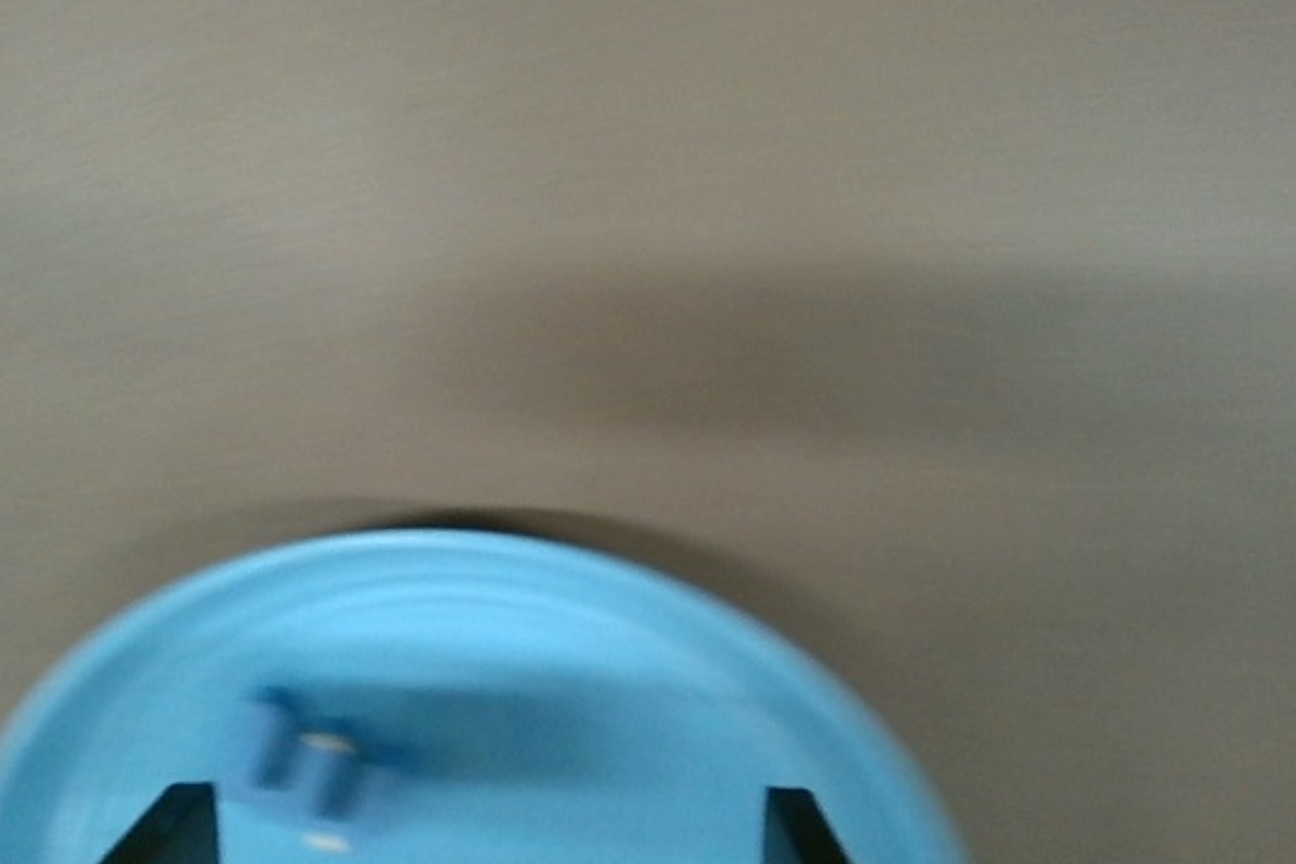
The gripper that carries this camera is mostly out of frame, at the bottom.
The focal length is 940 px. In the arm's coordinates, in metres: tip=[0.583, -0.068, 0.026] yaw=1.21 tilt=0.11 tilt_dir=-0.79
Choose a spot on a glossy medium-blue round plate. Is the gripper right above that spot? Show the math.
Glossy medium-blue round plate: pixel (496, 753)
Where the gripper would land: (505, 762)
Offset right in the image ≈ -0.002 m
Offset up in the image ≈ 0.002 m
Image right, in the arm's axes = (cos(yaw), sin(yaw)) = (cos(1.21), sin(1.21)) = (0.353, 0.936)
Image up, in the arm's axes = (-sin(yaw), cos(yaw)) = (-0.936, 0.353)
Move = offset right × image right + offset up × image up = -0.002 × (0.353, 0.936) + 0.002 × (-0.936, 0.353) = (-0.003, -0.001) m
New position = tip + move = (0.583, -0.068) + (-0.003, -0.001) = (0.580, -0.069) m
Distance to move = √((-0.003)² + (-0.001)²) = 0.003 m
Lined up (within 0.02 m)? 0.003 < 0.02, so yes
